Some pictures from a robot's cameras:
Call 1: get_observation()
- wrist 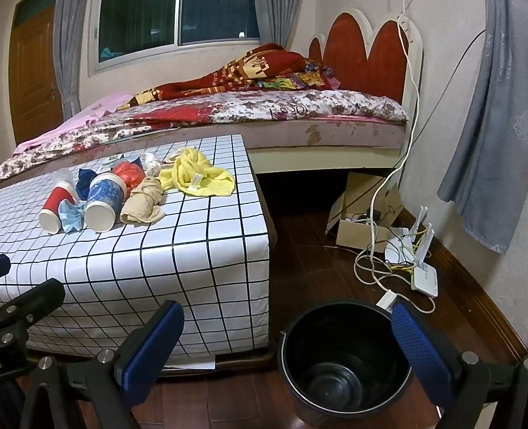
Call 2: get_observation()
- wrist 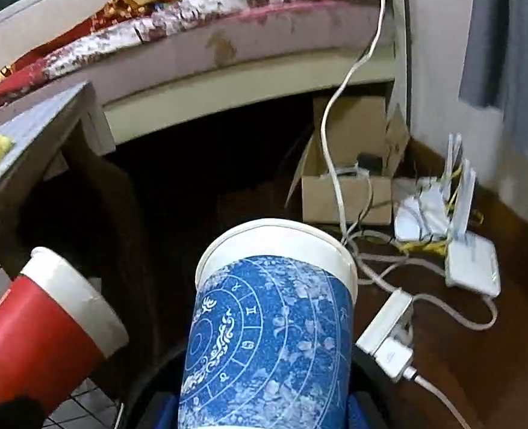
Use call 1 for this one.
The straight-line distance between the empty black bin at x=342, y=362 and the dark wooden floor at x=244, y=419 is 27 centimeters.
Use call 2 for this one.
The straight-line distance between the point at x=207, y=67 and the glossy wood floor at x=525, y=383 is 83 centimeters.
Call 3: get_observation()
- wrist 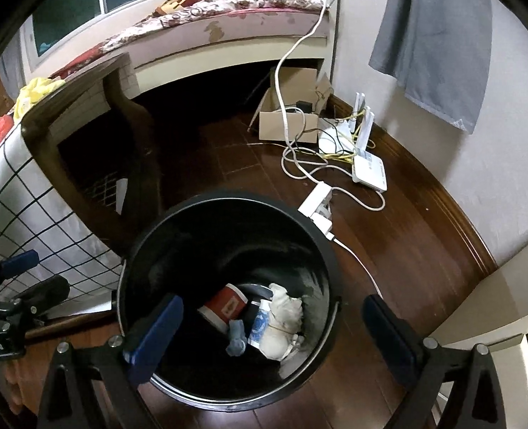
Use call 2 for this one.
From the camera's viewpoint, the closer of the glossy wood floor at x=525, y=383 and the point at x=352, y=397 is the point at x=352, y=397.
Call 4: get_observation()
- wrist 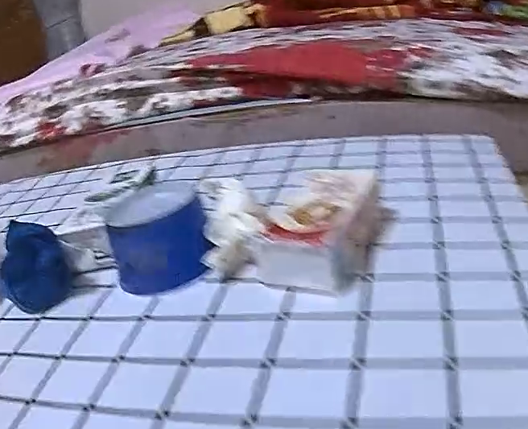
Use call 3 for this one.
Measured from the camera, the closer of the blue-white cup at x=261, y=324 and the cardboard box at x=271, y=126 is the blue-white cup.
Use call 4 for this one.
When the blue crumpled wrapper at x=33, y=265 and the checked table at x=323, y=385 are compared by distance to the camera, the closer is the checked table.
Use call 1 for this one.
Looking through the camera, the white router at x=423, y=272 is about 74 centimeters away.
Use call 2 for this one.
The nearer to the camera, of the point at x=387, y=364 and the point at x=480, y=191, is the point at x=387, y=364.
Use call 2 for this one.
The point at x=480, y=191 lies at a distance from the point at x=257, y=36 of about 60 centimeters.
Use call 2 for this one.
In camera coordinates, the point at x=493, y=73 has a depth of 46 centimeters.
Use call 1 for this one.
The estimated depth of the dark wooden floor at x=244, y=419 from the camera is 43 centimeters.
